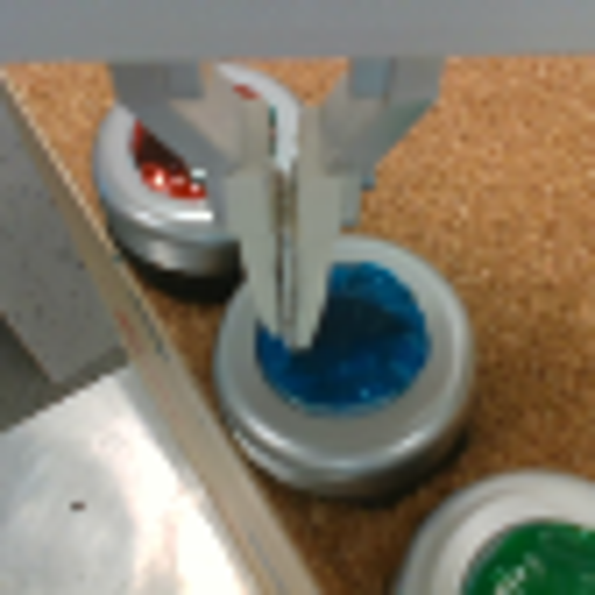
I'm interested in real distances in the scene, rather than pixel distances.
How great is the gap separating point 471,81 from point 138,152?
0.132m

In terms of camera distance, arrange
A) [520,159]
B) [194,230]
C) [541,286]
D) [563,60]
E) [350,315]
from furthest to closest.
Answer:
1. [563,60]
2. [520,159]
3. [541,286]
4. [194,230]
5. [350,315]

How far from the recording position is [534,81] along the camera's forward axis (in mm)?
275

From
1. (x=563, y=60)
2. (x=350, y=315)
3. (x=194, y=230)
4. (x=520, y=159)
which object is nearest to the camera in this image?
(x=350, y=315)

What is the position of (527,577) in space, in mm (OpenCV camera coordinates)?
(45, 57, 152)

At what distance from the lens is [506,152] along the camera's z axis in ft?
0.851

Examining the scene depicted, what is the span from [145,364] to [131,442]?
0.815 ft

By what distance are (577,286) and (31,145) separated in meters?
0.242

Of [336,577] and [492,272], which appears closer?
[336,577]

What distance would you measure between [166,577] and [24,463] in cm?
16.7

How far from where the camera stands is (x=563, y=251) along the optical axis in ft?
0.783

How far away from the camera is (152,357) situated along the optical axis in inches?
13.38

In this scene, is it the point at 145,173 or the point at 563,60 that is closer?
the point at 145,173

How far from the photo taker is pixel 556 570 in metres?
0.153

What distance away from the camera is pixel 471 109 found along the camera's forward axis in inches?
10.62

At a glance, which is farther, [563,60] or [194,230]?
[563,60]

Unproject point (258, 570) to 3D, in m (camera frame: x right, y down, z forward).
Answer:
(-0.030, 0.176, 0.485)

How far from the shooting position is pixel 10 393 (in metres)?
1.581

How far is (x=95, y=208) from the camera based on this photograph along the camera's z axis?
25.3 cm

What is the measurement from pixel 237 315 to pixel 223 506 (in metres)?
0.323

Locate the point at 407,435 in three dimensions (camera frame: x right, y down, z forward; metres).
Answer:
(0.024, 0.032, 0.175)

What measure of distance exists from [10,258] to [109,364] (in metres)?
0.391

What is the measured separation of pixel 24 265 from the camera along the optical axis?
1.328m
